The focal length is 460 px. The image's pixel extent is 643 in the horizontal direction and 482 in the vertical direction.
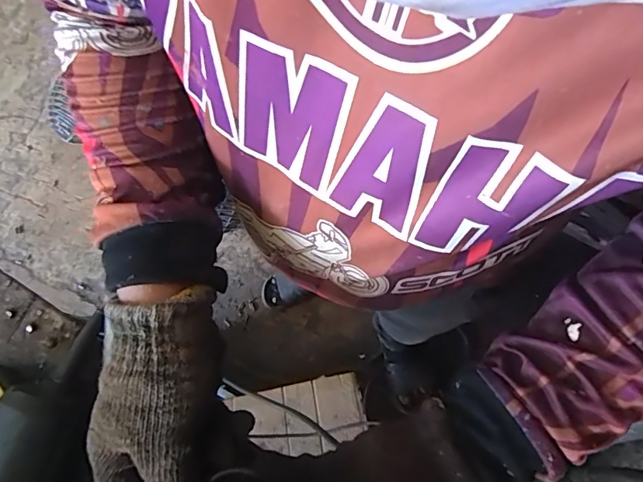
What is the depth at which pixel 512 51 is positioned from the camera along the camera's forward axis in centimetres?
16.5

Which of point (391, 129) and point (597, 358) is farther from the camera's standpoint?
point (597, 358)

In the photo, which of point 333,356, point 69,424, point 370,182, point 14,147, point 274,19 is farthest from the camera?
point 14,147

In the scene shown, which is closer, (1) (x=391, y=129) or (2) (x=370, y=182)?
(1) (x=391, y=129)

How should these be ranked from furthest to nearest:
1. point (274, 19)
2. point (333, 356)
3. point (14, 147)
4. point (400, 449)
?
point (14, 147) > point (333, 356) > point (400, 449) > point (274, 19)

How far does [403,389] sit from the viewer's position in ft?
3.805

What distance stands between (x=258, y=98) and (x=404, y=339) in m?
0.621

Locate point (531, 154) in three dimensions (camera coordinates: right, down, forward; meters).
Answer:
(0.088, -0.037, 0.194)

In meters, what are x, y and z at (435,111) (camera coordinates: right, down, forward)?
(0.048, -0.055, 0.196)

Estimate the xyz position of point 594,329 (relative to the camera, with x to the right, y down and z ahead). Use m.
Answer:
(0.155, 0.050, 0.268)

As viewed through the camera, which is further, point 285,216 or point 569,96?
point 285,216

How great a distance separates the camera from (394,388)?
116.1cm

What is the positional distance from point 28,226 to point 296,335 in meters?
0.857

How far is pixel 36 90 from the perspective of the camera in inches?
58.24

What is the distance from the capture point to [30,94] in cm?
147.4

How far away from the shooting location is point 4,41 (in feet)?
5.227

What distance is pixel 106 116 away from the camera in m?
0.285

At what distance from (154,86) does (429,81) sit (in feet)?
0.607

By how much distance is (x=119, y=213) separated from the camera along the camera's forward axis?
277mm

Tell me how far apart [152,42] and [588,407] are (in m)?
0.339

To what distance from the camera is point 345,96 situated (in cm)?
21.5

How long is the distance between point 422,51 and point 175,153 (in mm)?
176

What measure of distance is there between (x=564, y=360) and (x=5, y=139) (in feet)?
5.512
